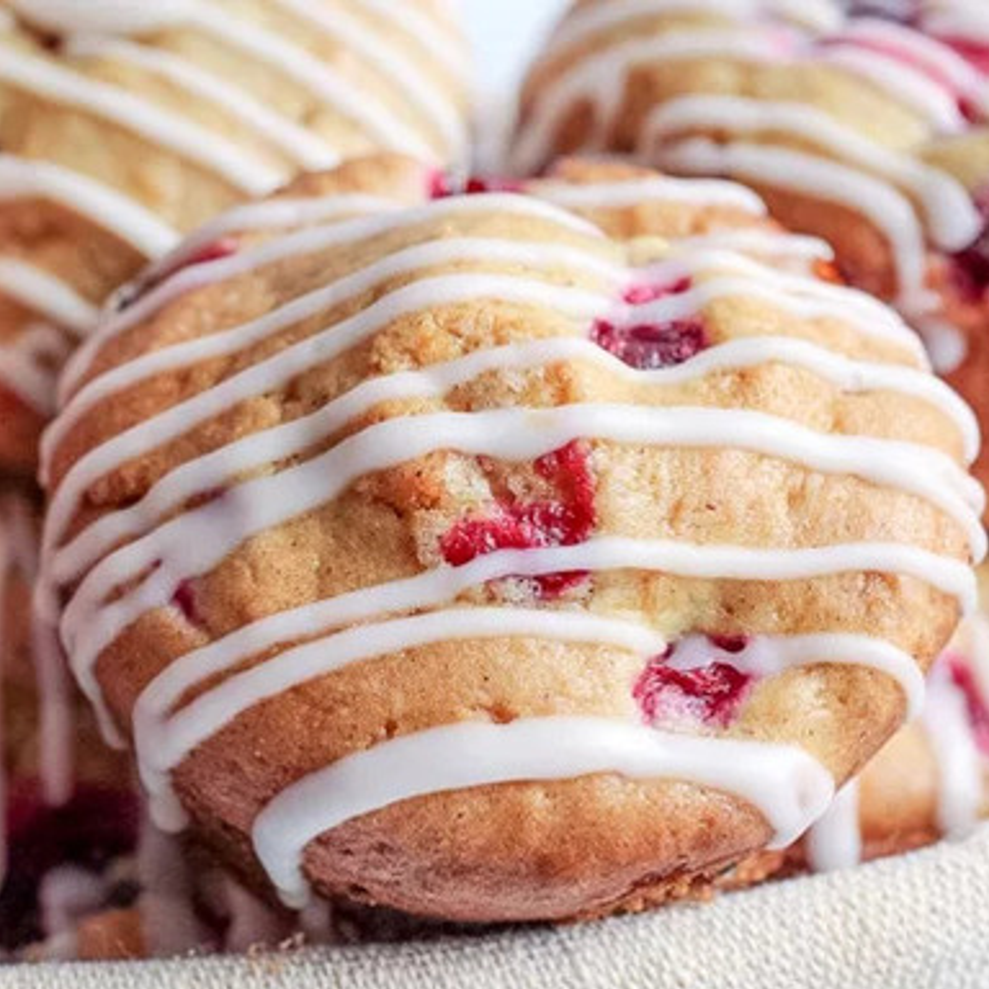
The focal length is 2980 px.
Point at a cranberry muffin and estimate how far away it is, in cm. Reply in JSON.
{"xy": [506, 536], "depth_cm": 22.7}
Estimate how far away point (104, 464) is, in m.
0.24
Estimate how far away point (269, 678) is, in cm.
22.7
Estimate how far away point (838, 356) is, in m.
0.24
